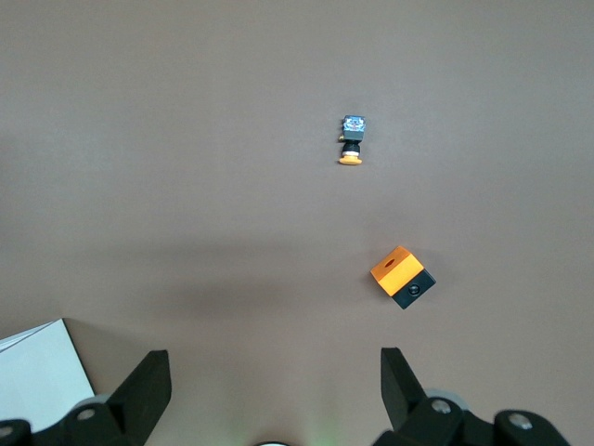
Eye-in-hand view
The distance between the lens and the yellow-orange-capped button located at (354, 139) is 599 mm.
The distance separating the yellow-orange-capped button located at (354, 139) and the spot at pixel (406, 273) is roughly 235 mm.
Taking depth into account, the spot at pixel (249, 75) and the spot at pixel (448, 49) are 341 mm apart.
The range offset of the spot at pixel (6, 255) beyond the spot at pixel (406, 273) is 87 mm.
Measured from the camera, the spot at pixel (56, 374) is 615 mm away.
